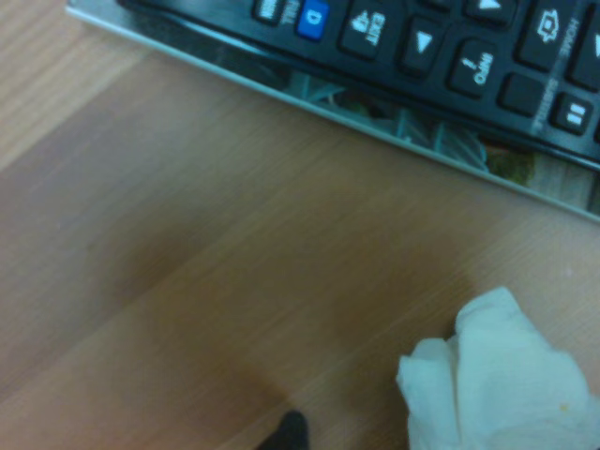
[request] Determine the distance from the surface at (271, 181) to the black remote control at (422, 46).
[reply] ~51 millimetres
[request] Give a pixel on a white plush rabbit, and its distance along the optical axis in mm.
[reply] This image doesn't seem to have a white plush rabbit in it.
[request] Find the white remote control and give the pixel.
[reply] No white remote control in view, so I can't say.
